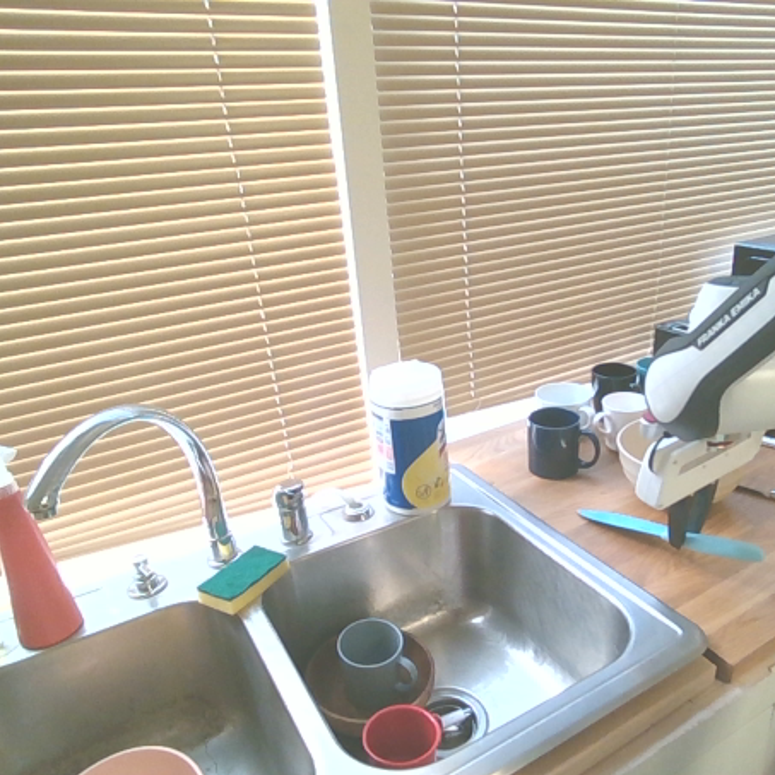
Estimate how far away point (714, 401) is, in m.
0.601
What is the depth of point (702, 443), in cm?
77.0
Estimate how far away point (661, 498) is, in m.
0.762
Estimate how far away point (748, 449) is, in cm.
84.1
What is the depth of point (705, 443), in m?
0.775
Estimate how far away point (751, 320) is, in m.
0.538
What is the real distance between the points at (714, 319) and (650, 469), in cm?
23.0
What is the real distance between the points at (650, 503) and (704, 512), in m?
0.129
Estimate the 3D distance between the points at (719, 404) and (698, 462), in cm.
19.8
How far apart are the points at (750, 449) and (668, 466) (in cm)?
16.8
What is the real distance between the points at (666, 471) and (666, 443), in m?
0.030
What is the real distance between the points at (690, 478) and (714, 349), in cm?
24.9
